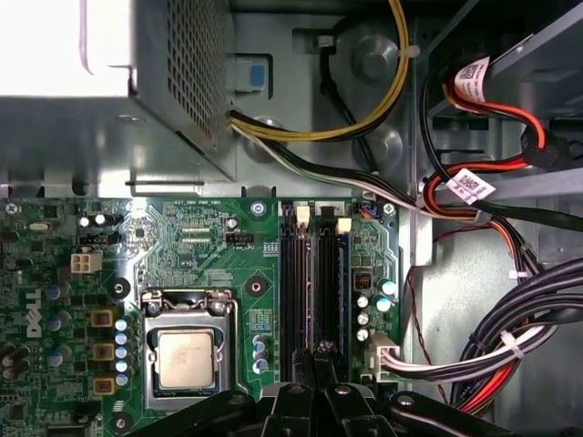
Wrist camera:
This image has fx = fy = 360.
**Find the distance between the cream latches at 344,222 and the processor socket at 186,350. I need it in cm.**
10.9

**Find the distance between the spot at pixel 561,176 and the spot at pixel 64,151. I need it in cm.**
14.6

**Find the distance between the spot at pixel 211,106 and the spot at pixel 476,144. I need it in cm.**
15.9

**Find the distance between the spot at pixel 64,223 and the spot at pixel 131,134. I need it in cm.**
14.2

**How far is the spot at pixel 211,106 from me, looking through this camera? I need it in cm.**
13.1

